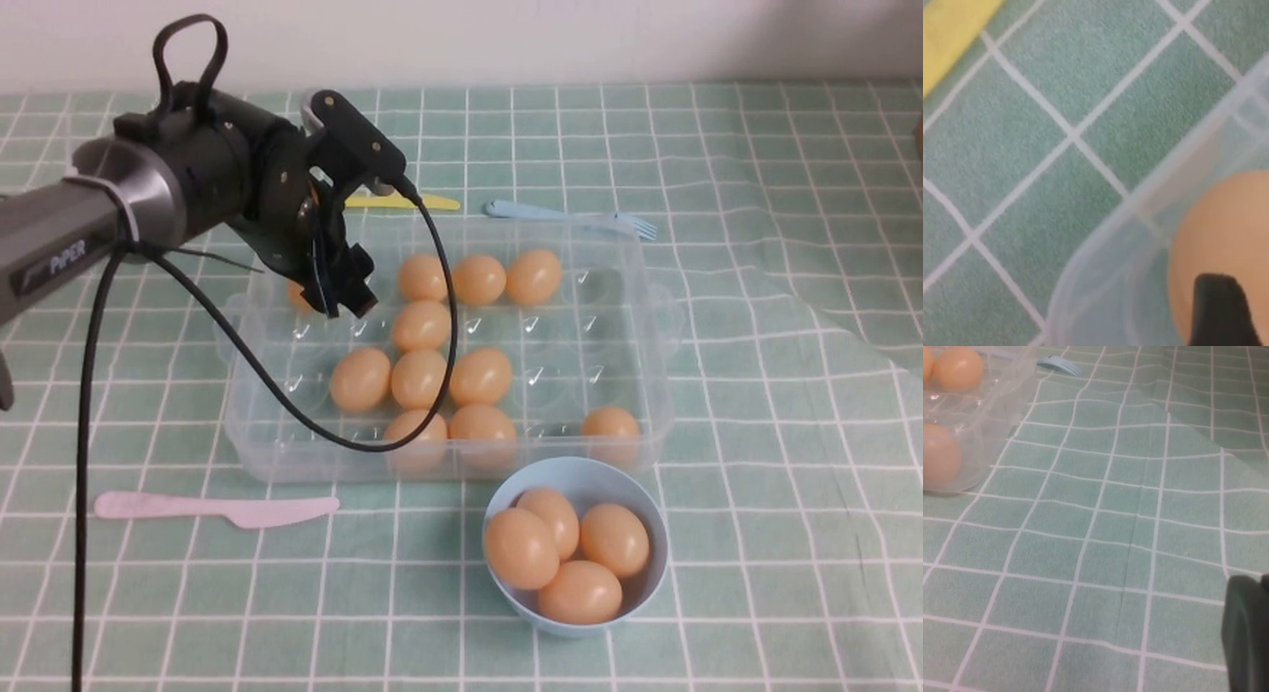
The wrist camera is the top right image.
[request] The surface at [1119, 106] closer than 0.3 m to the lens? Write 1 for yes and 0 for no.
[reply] 1
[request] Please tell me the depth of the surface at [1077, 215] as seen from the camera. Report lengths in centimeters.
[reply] 20.8 cm
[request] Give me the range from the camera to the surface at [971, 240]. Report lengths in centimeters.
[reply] 22.4 cm
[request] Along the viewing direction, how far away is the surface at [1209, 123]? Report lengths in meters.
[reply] 0.192 m
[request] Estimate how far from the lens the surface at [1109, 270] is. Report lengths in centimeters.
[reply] 20.1 cm
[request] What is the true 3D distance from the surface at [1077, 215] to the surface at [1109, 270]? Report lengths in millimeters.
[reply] 20 mm
